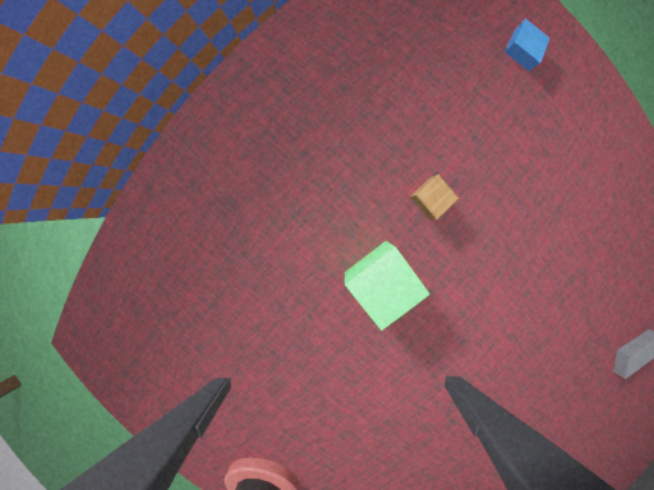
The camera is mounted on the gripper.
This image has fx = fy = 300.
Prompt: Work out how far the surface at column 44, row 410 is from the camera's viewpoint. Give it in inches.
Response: 52.8 inches

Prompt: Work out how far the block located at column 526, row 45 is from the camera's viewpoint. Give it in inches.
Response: 7.9 inches

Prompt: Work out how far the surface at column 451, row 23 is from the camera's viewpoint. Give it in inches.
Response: 8.8 inches

